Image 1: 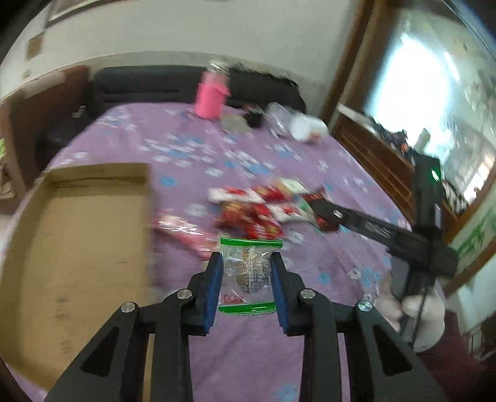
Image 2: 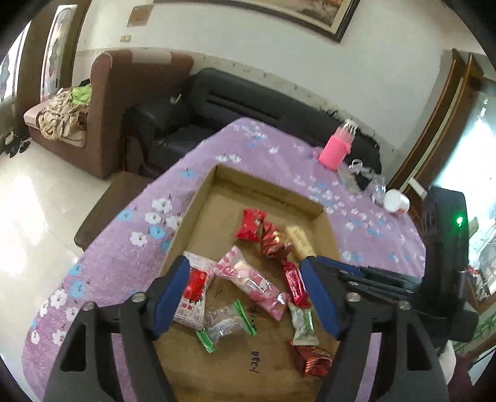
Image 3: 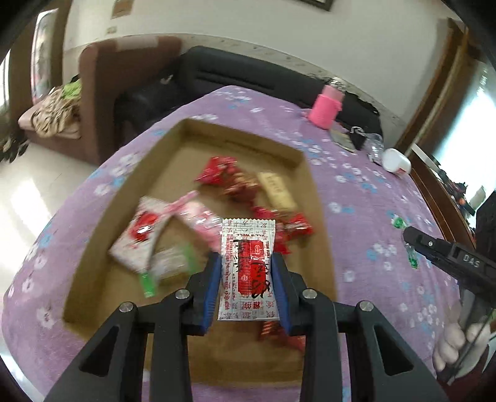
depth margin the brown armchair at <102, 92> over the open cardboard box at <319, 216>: 53 centimetres
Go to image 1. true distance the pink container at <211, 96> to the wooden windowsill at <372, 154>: 104 centimetres
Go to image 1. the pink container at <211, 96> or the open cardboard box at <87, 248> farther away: the pink container
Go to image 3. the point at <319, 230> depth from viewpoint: 20 centimetres
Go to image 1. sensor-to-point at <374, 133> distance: 100 centimetres
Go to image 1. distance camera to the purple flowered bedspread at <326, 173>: 46 centimetres
